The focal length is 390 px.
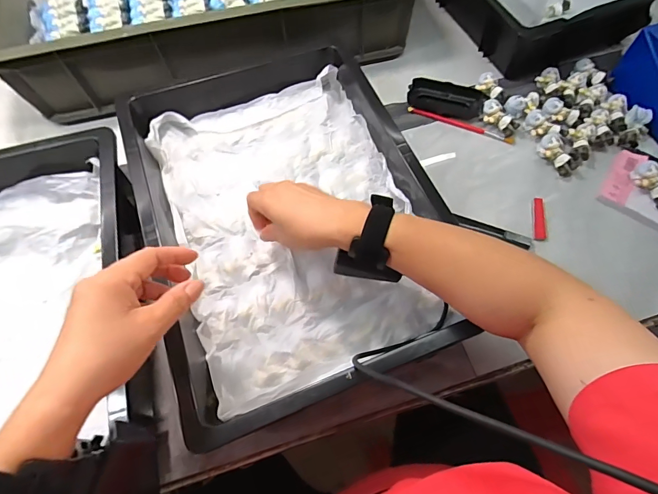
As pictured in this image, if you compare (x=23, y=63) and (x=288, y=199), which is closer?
(x=288, y=199)

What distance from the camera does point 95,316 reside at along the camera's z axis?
0.837ft

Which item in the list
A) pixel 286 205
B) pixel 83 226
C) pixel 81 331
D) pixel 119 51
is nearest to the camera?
pixel 81 331

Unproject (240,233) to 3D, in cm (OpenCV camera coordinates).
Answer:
(-10.3, -1.6, 46.9)

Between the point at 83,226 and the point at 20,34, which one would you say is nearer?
the point at 83,226

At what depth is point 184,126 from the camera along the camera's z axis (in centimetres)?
53.7

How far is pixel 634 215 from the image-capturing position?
1.474ft

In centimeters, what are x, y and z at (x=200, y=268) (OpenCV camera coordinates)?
(-14.2, 2.5, 44.7)

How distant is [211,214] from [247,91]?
191mm

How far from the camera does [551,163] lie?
1.670 feet

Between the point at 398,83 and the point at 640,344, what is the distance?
517mm

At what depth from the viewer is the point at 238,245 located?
1.511 ft

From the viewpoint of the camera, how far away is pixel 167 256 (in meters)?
0.309

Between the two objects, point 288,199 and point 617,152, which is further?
point 617,152

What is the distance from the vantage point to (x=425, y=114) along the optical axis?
576mm

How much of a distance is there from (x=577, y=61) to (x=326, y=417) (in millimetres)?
600

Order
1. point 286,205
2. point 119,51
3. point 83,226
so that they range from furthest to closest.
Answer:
point 119,51 → point 83,226 → point 286,205

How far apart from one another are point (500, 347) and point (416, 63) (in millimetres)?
470

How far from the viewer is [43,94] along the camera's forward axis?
0.559m

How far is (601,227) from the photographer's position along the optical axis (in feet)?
1.505

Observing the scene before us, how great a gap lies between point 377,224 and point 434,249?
0.173 feet

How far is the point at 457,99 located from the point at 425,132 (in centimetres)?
7.0

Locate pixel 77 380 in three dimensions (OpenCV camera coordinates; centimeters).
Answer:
(-14.4, 7.7, 23.4)
